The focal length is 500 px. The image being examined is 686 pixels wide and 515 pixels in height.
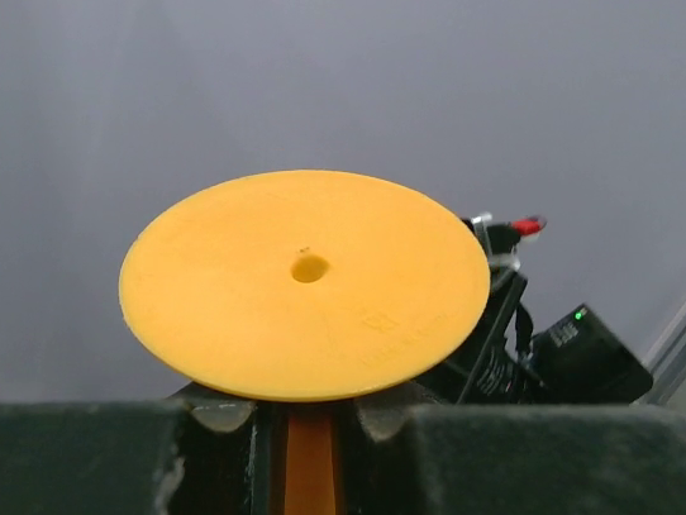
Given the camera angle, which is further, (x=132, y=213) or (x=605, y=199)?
(x=132, y=213)

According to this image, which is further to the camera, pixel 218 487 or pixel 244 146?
pixel 244 146

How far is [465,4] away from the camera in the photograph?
21.19 inches

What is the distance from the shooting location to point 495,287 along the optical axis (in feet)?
1.016

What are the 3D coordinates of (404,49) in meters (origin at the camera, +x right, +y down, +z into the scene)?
(0.068, -0.232, 0.555)

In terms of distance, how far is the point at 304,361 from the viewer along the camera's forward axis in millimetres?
84

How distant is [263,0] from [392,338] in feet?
1.836

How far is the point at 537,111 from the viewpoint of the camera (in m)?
0.576

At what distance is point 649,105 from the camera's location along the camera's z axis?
0.575 metres

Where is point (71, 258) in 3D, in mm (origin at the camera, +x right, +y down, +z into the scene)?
(-389, 2, 687)

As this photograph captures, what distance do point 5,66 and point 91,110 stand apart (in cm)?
13.5

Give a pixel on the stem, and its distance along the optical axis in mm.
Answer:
[306,486], 94 mm

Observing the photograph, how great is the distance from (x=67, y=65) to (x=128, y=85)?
8.7cm

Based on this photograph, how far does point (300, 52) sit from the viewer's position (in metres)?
0.562

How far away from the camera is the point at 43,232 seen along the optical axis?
68.1cm

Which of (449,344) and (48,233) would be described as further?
(48,233)

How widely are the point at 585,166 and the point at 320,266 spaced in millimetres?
581

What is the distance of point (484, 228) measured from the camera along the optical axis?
14.55 inches
